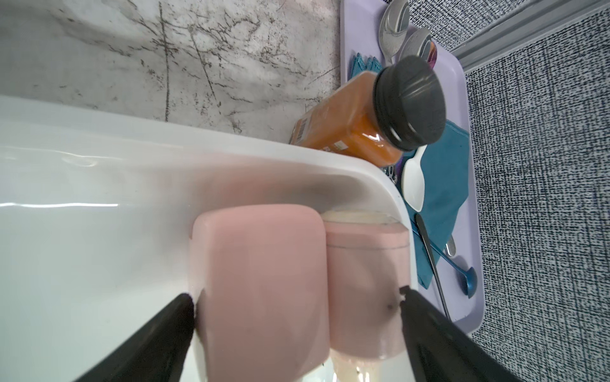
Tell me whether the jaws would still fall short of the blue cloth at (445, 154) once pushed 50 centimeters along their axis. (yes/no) no
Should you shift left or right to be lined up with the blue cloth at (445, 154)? right
